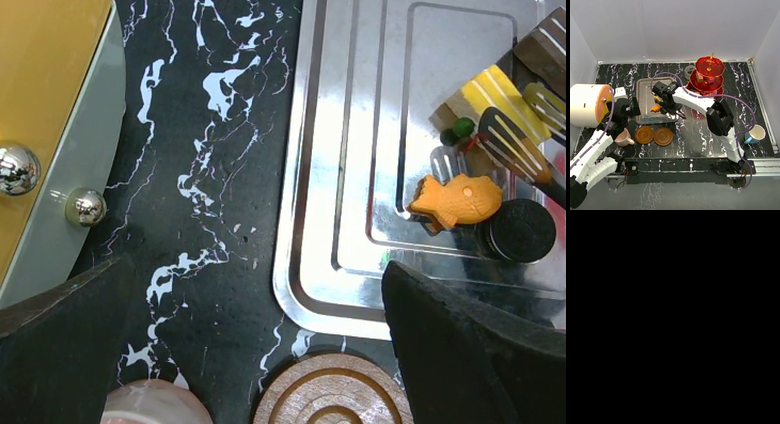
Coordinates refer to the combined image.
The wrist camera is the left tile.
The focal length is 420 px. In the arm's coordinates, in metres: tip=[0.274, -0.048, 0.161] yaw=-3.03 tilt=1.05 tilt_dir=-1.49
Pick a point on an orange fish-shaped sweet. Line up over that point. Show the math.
Orange fish-shaped sweet: at (456, 199)
Going straight down, the gripper lands at: (249, 283)
Gap right in the picture ≈ 0.144 m
Gap up in the picture ≈ 0.058 m
Picture right, in the arm's axes = (cos(yaw), sin(yaw)) = (cos(-3.03), sin(-3.03)) = (-0.994, -0.111)
Picture up, in the arm's axes = (-sin(yaw), cos(yaw)) = (0.111, -0.994)
Move = gap right × picture right + gap up × picture up = 0.144 × (-0.994, -0.111) + 0.058 × (0.111, -0.994) = (-0.137, -0.074) m
Target = tip + move = (0.274, -0.048) + (-0.137, -0.074) = (0.137, -0.122) m
Length of the move = √((-0.137)² + (-0.074)²) = 0.156 m
Already lined up (within 0.02 m)? 0.156 ≥ 0.02, so no
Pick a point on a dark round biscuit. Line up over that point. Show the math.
Dark round biscuit: at (520, 232)
Going straight down, the gripper lands at: (249, 283)
Gap right in the picture ≈ 0.189 m
Gap up in the picture ≈ 0.036 m
Picture right, in the arm's axes = (cos(yaw), sin(yaw)) = (cos(-3.03), sin(-3.03)) = (-0.994, -0.111)
Picture up, in the arm's axes = (-sin(yaw), cos(yaw)) = (0.111, -0.994)
Move = gap right × picture right + gap up × picture up = 0.189 × (-0.994, -0.111) + 0.036 × (0.111, -0.994) = (-0.184, -0.057) m
Target = tip + move = (0.274, -0.048) + (-0.184, -0.057) = (0.090, -0.105) m
Length of the move = √((-0.184)² + (-0.057)²) = 0.193 m
Already lined up (within 0.02 m)? 0.193 ≥ 0.02, so no
